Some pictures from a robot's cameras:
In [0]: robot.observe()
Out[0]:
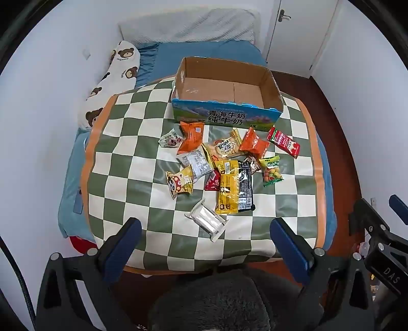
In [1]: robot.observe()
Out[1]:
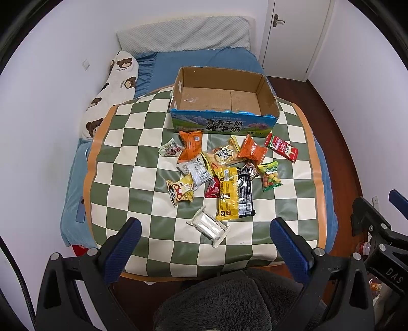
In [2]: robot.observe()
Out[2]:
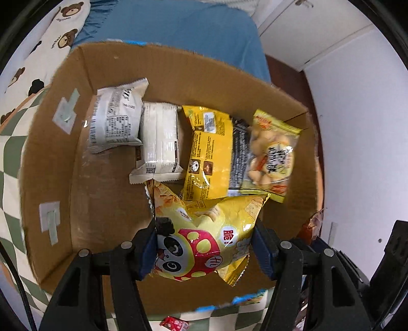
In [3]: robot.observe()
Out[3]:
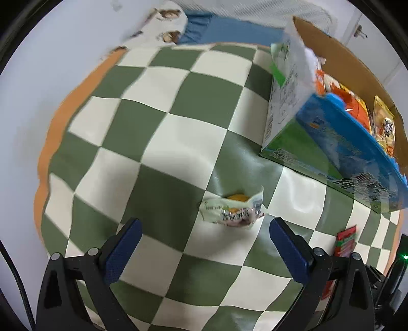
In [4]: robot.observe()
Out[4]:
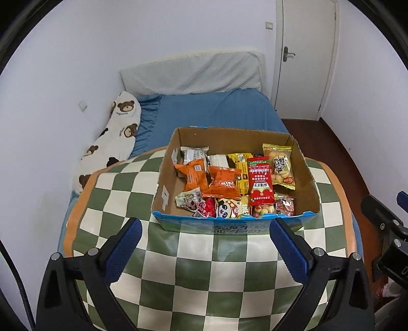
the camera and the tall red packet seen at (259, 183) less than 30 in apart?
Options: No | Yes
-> Yes
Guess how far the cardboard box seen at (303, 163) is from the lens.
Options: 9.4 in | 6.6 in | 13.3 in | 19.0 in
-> 13.3 in
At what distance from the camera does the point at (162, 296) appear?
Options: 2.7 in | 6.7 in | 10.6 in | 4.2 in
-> 10.6 in
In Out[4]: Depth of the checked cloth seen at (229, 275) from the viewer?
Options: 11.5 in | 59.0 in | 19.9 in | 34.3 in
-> 11.5 in
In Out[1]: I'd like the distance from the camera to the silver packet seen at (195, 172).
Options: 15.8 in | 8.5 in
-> 15.8 in
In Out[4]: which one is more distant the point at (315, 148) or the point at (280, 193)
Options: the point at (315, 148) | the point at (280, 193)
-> the point at (315, 148)
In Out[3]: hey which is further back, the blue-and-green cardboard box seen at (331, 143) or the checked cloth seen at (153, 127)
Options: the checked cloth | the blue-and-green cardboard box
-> the checked cloth
